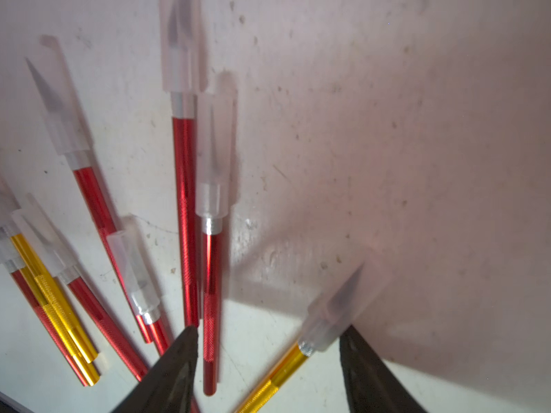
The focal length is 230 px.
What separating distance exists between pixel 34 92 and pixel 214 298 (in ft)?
0.415

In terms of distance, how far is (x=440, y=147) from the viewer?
69mm

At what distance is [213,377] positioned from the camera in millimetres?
127

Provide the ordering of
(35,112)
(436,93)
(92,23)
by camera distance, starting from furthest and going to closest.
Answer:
(35,112), (92,23), (436,93)

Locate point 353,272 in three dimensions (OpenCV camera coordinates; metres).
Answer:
(0.030, 0.024, 0.090)

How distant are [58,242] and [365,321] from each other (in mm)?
175

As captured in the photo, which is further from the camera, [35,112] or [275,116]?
[35,112]

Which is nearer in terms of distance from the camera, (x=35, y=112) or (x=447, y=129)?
(x=447, y=129)

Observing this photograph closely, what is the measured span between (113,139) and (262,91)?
0.241ft

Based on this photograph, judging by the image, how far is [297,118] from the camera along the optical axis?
0.078m

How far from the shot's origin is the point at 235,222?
99mm

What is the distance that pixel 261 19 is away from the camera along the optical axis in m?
0.071

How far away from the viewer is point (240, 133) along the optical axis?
0.085 m

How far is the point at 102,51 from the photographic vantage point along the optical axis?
9.0cm

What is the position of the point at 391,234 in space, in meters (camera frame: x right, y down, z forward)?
(0.040, 0.009, 0.081)

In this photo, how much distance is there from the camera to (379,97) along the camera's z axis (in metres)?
0.069

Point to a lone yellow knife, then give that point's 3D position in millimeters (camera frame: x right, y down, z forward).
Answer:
(283, 368), at (4, 72, 110)

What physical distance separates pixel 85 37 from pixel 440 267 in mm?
156
